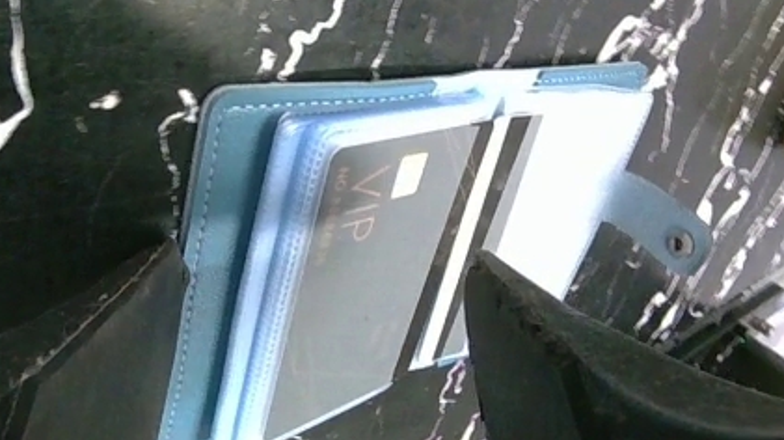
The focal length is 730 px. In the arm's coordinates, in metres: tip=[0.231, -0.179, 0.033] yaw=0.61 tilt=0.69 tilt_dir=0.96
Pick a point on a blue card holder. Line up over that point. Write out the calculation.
Blue card holder: pixel (269, 137)
Where the gripper would land: (292, 233)
Offset right in the picture ≈ 0.001 m
Offset up in the picture ≈ 0.020 m
Picture right, in the arm's axes = (cos(yaw), sin(yaw)) = (cos(0.61), sin(0.61)) = (0.820, 0.573)
Picture up, in the arm's axes = (-sin(yaw), cos(yaw)) = (-0.573, 0.820)
Move = offset right × picture right + offset up × picture up = 0.001 × (0.820, 0.573) + 0.020 × (-0.573, 0.820) = (-0.011, 0.017) m
Goal = tip + move = (0.231, -0.179) + (-0.011, 0.017) = (0.220, -0.162) m
Length of the move = √((-0.011)² + 0.017²) = 0.02025 m
Lined up to begin with (within 0.02 m)? 0.02025 ≥ 0.02, so no
